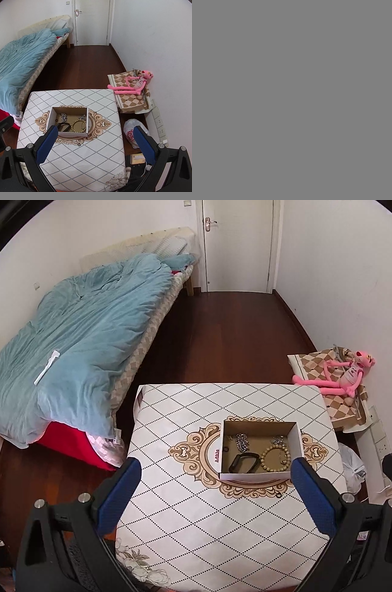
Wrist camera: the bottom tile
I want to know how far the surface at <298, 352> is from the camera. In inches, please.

Around 51.2 inches.

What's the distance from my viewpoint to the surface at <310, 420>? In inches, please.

About 17.6 inches from the camera.

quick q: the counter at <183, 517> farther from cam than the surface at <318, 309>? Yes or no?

No.

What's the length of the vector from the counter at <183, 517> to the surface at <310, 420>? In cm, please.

About 42.0 centimeters, straight-line.

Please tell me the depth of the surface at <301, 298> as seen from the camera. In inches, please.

Somewhere near 52.2 inches.

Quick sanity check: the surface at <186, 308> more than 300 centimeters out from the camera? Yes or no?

No.

